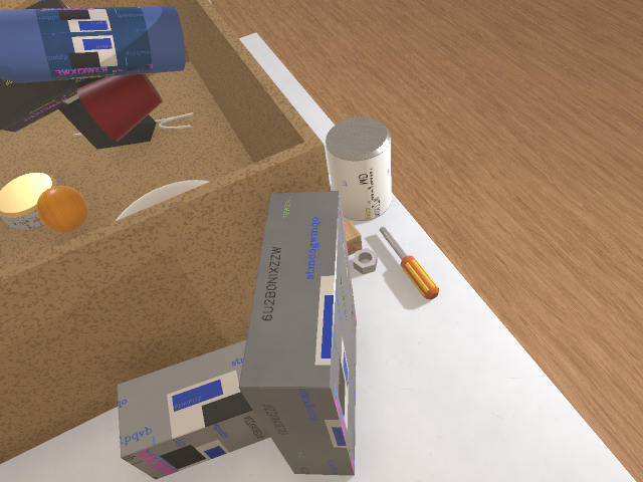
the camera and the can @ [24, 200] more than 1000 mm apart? no
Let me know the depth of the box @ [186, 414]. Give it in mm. 413
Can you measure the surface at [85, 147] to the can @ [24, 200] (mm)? 152
